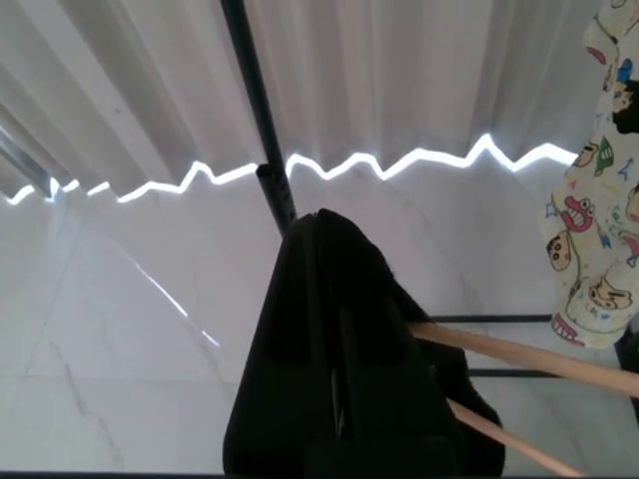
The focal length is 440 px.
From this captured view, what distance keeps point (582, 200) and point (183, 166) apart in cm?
117.3

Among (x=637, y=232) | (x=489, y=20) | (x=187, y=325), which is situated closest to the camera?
(x=637, y=232)

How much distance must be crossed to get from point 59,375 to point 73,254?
1.319 feet

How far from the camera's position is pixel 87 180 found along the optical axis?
4.696ft

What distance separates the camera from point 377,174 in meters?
1.396

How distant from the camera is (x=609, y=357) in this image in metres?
1.106

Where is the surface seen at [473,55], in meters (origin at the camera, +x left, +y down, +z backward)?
(-0.351, -0.425, -1.028)

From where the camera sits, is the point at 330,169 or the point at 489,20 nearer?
the point at 489,20

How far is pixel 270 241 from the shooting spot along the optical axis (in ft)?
4.396

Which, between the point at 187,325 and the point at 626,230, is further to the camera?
the point at 187,325

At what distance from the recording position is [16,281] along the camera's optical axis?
1.361m

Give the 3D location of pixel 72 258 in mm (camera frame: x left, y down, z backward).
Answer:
(827, 64, -1378)

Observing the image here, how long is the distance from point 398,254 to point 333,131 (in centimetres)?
40.8

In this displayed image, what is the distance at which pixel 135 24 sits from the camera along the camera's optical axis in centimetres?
91.9

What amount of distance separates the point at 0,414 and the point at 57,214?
2.186 feet

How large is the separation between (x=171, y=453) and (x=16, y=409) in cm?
49.2

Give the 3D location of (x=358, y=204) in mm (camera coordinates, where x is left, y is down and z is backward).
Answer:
(-119, -110, -1366)

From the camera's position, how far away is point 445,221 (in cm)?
131.7

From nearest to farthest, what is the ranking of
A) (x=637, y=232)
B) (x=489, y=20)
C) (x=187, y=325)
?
(x=637, y=232) → (x=489, y=20) → (x=187, y=325)

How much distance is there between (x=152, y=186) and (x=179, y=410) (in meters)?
0.750

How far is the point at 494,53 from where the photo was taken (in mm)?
1024

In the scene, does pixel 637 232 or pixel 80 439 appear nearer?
pixel 637 232

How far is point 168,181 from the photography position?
56.99 inches
